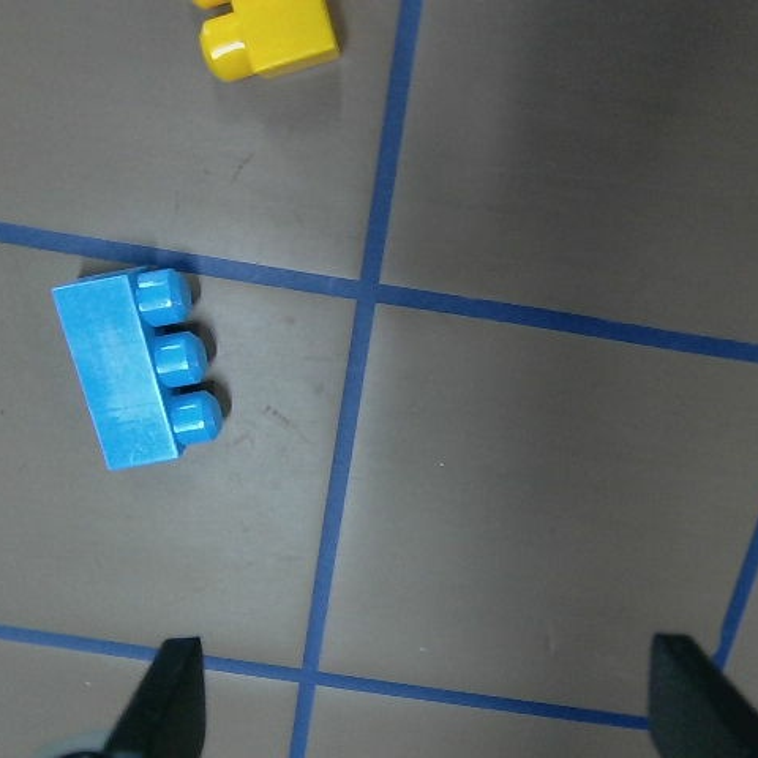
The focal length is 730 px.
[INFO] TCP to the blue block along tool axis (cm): 19.9
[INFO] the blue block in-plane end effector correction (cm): 12.6 to the left; 4.1 up
